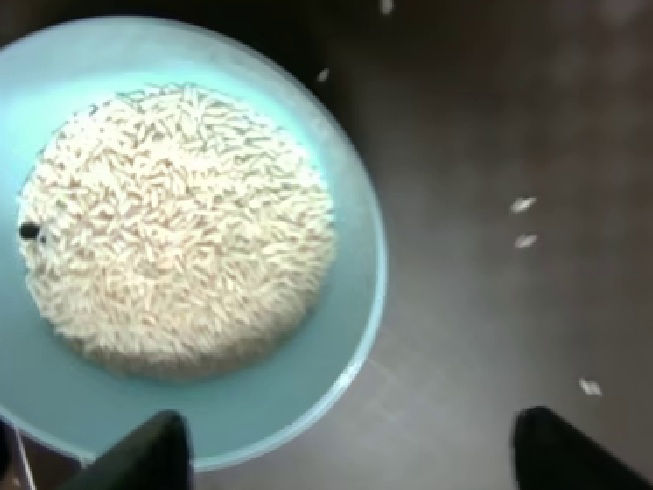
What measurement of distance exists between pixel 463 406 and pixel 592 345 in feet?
0.172

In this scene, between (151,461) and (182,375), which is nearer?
(151,461)

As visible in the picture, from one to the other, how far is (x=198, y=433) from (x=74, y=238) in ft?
0.229

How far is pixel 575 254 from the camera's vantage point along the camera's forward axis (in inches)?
7.65

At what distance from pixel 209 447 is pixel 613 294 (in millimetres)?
146

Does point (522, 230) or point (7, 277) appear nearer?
point (7, 277)

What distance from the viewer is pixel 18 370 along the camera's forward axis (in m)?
0.165

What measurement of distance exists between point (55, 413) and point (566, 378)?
0.564 feet

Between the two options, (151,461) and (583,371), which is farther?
(583,371)

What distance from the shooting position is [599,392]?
0.688 feet

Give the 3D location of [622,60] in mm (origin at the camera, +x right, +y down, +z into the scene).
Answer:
(95, -59, 176)

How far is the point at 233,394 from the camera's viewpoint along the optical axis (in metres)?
0.181

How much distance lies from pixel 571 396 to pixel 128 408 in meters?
0.156

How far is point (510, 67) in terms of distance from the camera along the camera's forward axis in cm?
17.7

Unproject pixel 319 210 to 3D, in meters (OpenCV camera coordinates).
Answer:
(-0.002, -0.011, 0.183)

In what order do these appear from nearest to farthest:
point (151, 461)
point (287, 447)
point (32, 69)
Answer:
point (151, 461), point (32, 69), point (287, 447)

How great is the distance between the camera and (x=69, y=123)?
0.558 feet

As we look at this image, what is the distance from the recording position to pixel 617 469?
0.069 metres

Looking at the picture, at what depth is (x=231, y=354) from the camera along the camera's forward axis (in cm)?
18.8

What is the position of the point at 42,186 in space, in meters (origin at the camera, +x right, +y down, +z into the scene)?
(-0.084, -0.018, 0.173)

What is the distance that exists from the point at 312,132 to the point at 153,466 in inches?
4.42

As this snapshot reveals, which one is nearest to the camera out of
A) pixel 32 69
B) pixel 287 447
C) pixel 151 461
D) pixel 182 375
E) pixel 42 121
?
pixel 151 461

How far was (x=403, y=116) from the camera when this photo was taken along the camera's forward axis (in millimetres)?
181
